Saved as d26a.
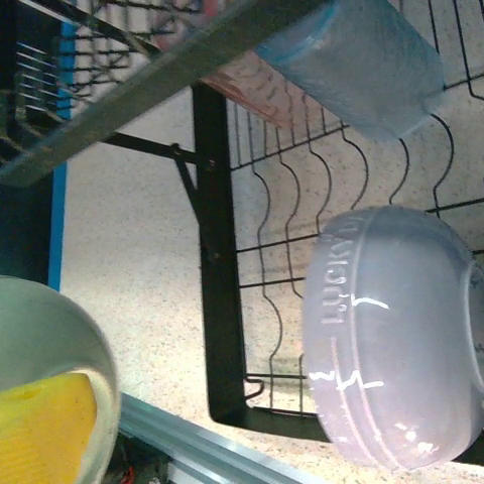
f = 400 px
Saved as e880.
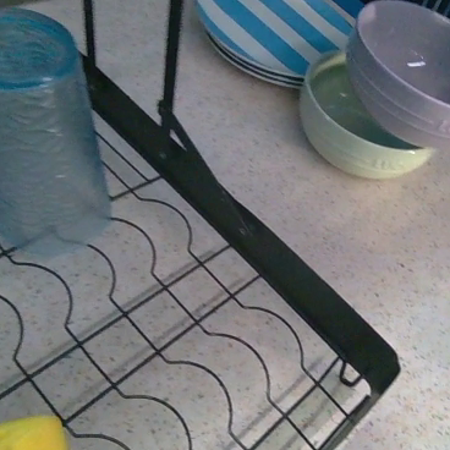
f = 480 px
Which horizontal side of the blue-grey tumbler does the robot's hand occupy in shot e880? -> right
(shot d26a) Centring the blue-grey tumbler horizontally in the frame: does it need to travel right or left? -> left
